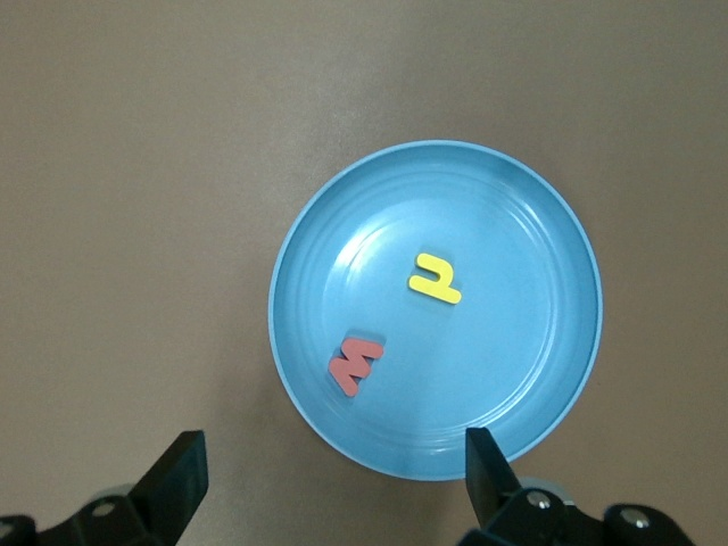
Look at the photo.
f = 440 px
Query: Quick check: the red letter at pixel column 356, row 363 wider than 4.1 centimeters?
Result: No
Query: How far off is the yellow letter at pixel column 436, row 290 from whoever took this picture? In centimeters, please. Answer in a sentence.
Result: In this image, the depth of the yellow letter at pixel column 436, row 290 is roughly 26.7 centimeters.
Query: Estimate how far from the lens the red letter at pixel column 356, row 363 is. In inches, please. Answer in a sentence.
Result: The depth of the red letter at pixel column 356, row 363 is 10.4 inches.
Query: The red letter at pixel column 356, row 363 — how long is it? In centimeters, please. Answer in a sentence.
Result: The overall length of the red letter at pixel column 356, row 363 works out to 3.1 centimeters.
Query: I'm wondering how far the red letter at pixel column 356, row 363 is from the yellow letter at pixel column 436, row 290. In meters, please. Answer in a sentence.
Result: The real-world distance between the yellow letter at pixel column 436, row 290 and the red letter at pixel column 356, row 363 is approximately 0.065 meters.
